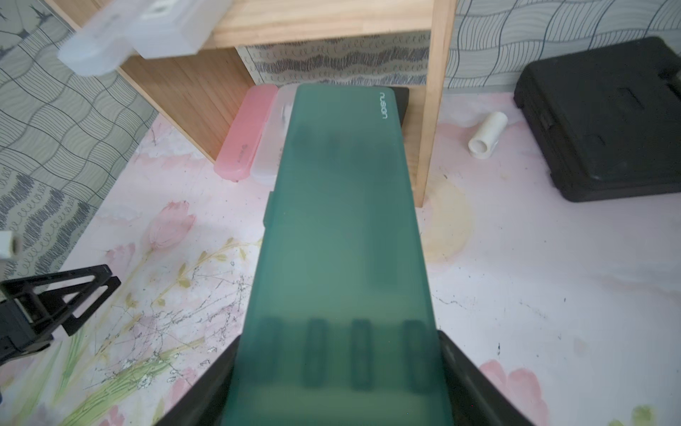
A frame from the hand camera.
Q1. Depth of the dark green pencil case at x=342, y=221 minus depth of the point at x=261, y=367? In cm, please.
A1. It's 3.2cm farther away.

Q2. I want to know how far the point at x=131, y=192 is from the camera. In cm, please.
A2. Depth: 58.9cm.

Q3. Work out how far the point at x=398, y=200 is from the camera's viewpoint. In cm, please.
A3. 11.0cm.

